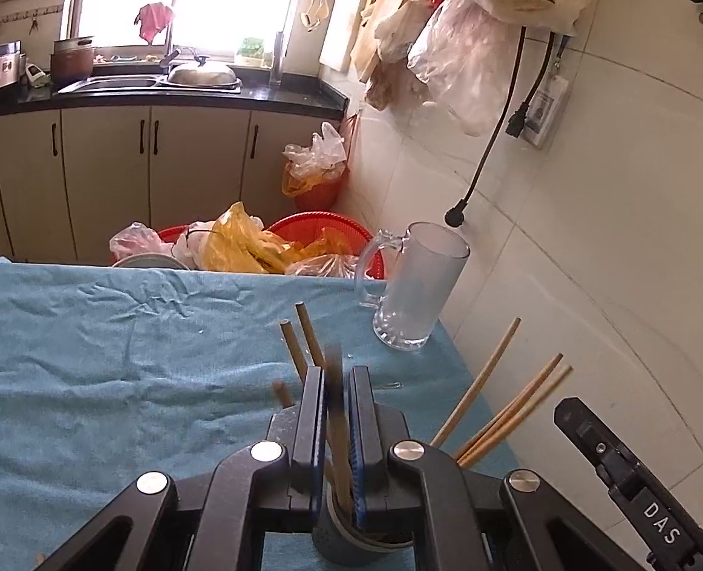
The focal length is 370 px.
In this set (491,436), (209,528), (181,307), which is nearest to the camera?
(209,528)

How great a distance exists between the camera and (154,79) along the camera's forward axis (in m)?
1.199

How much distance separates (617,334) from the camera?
14.70 inches

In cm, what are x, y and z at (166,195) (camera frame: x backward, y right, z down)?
(-128.0, -70.9, -34.6)

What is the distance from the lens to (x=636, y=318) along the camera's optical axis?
348 mm

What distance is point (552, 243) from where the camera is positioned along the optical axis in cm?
48.0

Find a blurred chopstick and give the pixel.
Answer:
(336,393)

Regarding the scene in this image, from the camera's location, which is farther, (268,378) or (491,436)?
(268,378)

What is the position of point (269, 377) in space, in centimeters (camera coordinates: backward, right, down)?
(-38.5, -8.7, 9.9)

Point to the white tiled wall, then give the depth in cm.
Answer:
[644, 218], 33.6 cm

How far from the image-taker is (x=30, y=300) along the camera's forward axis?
1.148 ft

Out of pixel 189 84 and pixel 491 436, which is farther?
pixel 189 84

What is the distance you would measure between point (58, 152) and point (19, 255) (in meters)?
0.568

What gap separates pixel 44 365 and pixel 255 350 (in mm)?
254

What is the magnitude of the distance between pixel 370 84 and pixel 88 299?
844 millimetres

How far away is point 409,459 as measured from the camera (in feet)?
0.250

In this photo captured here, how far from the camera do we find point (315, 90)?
1504 mm

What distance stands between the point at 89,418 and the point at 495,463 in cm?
43.3

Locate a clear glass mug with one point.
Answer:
(417, 290)

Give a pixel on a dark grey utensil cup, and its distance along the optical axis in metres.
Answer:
(363, 541), 0.196 metres

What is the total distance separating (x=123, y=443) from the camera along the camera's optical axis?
274 millimetres
